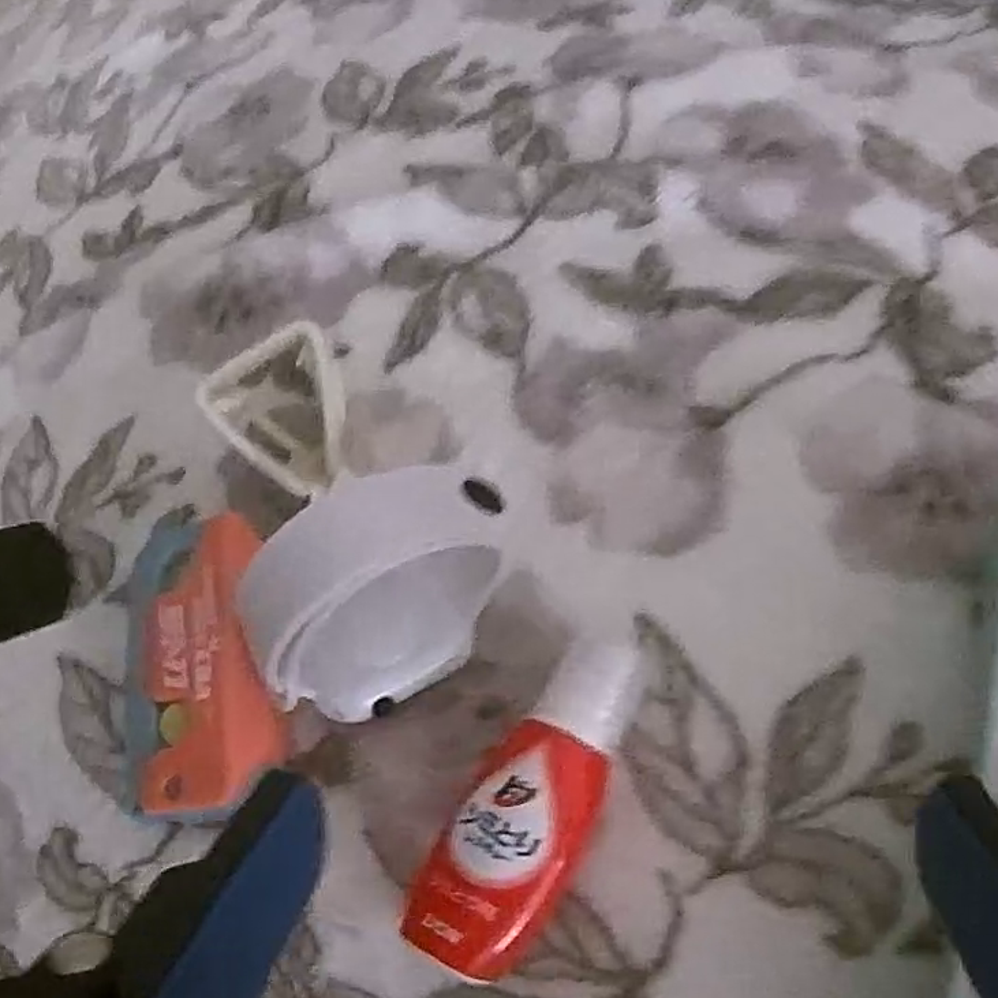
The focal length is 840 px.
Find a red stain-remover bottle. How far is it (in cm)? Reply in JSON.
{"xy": [503, 862], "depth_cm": 14.9}
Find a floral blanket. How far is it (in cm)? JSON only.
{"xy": [761, 264], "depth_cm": 22.4}
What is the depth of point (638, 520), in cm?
19.6
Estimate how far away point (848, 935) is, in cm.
15.5
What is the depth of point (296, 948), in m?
0.162
